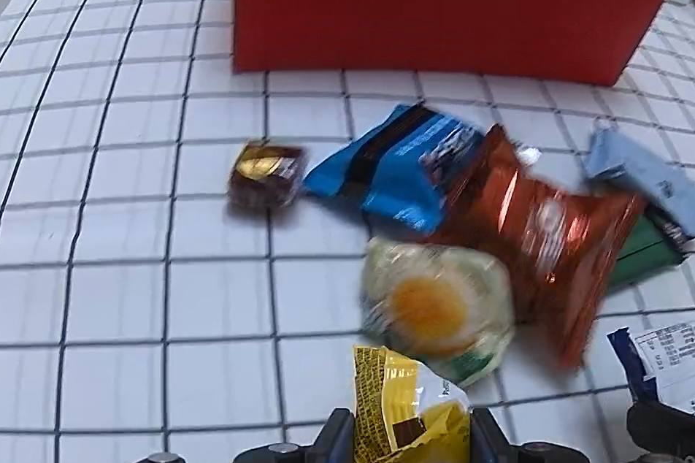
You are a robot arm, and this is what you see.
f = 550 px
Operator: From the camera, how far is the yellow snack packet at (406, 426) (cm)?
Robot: Its depth is about 14.0 centimeters.
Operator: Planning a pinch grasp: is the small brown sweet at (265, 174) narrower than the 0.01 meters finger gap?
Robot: No
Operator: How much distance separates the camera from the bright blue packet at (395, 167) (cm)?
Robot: About 24.4 centimeters from the camera.
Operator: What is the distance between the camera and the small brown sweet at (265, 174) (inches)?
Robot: Depth: 9.1 inches.
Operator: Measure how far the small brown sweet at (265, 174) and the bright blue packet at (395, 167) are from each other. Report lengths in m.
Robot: approx 0.059 meters
